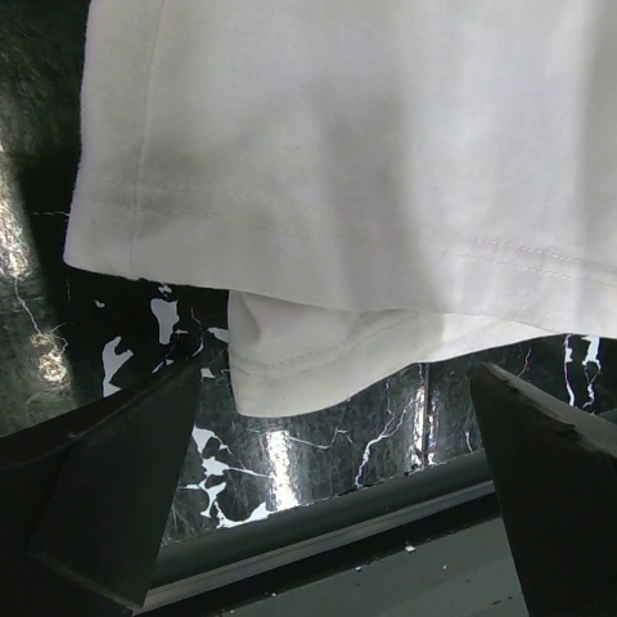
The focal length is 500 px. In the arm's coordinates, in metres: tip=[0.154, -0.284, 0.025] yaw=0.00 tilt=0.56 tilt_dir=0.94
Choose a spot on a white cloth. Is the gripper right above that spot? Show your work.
White cloth: pixel (411, 180)
Where the gripper would land: (330, 375)
Offset right in the image: about 0.022 m
Offset up in the image: about 0.057 m
Image right, in the arm's axes = (cos(yaw), sin(yaw)) = (cos(0.00), sin(0.00)) = (1.000, 0.000)
Image up, in the arm's axes = (-sin(yaw), cos(yaw)) = (0.000, 1.000)
Move = offset right * image right + offset up * image up = 0.022 * (1.000, 0.000) + 0.057 * (0.000, 1.000) = (0.022, 0.057) m
Goal = tip + move = (0.154, -0.284) + (0.022, 0.057) = (0.176, -0.227) m
Distance to move = sqrt(0.022^2 + 0.057^2) = 0.061 m
Lined up (within 0.02 m)? 0.061 >= 0.02, so no
